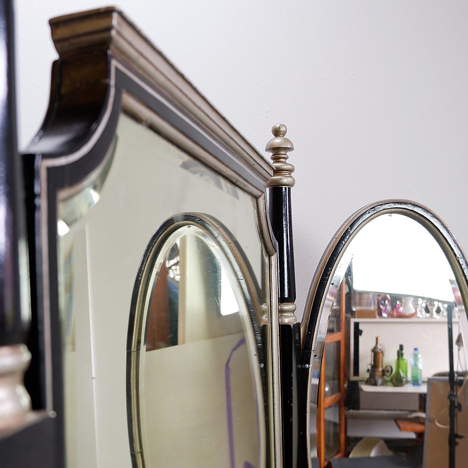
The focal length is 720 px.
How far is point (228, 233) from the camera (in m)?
0.896
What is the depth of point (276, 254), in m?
1.050
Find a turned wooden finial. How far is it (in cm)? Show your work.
Position in the image: (280, 157)
Opposite edges: (278, 123), (282, 186)
Apparent size = √((282 - 278)² + (186 - 123)²) = 63 px
Real size ≈ 9.3 cm
Depth = focal length · real size / apparent size = 720 · 9.3 / 63 = 106.3 cm
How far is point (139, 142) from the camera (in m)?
0.687
